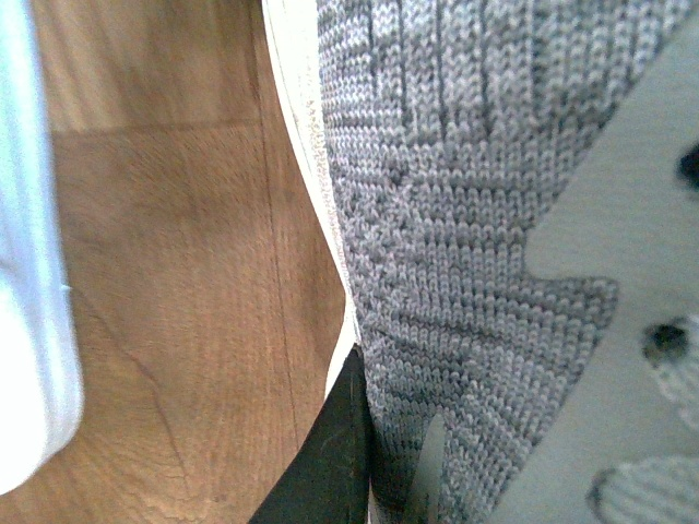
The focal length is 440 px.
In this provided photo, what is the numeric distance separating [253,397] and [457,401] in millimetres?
167

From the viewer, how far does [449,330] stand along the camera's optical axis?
0.210 feet

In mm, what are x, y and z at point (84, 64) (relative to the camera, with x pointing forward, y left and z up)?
(139, 85, 66)

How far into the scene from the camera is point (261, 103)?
0.522 ft

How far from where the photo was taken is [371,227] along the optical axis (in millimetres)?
70

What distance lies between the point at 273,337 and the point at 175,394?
0.170 feet

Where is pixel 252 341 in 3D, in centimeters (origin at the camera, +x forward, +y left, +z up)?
(20.0, 4.4, -3.3)

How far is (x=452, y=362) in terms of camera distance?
0.212 ft

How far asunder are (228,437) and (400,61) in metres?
0.21

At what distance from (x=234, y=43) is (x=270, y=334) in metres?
0.12

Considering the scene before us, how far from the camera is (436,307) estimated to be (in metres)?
0.06

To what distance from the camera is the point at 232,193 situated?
0.17m

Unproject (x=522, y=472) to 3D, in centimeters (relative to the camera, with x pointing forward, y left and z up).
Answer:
(6.1, -2.4, -2.9)

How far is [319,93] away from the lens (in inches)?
2.96

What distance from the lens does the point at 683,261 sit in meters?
0.05

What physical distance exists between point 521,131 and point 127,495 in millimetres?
243

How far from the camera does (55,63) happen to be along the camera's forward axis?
0.14 metres

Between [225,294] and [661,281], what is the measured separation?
0.529 feet

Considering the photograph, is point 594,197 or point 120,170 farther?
point 120,170

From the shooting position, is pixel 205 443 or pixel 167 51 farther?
pixel 205 443

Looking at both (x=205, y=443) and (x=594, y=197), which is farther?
(x=205, y=443)

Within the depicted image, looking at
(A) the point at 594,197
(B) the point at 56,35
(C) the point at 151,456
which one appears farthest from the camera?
(C) the point at 151,456

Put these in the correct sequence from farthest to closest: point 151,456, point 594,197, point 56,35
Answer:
point 151,456, point 56,35, point 594,197
